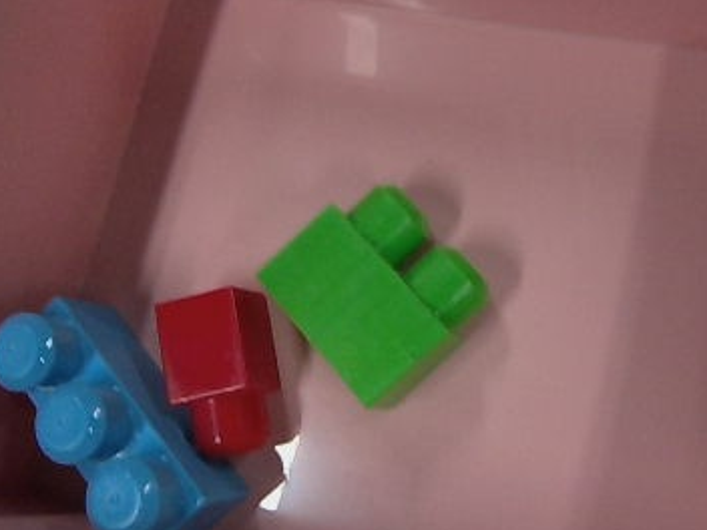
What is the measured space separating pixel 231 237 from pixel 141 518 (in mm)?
112

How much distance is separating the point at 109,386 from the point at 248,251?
0.242ft

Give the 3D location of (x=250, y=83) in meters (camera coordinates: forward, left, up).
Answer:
(0.373, 0.042, 0.073)

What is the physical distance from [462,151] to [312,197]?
2.40 inches

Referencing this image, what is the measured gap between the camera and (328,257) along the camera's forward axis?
32.0 cm

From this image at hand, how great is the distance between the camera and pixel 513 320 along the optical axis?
0.33m

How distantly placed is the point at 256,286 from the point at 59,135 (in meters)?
0.09

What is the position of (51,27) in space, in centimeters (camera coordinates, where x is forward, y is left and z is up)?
(33.1, 10.8, 8.5)

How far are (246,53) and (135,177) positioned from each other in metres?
0.07

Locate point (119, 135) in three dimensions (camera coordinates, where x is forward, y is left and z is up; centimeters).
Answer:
(38.0, 9.5, 5.3)

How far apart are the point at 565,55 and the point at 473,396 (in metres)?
0.13

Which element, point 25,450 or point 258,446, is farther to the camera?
point 25,450

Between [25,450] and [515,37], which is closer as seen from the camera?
[515,37]

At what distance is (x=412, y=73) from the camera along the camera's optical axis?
1.162ft

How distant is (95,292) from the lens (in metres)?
0.38

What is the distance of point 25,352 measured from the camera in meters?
0.32

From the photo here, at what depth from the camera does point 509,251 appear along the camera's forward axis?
0.33 m

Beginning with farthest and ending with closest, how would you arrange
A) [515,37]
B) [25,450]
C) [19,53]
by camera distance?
1. [25,450]
2. [515,37]
3. [19,53]

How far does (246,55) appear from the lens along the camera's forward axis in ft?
1.23

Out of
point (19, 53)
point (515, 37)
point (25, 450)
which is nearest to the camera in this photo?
point (19, 53)

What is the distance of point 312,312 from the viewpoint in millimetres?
319

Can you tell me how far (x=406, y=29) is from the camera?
1.174ft
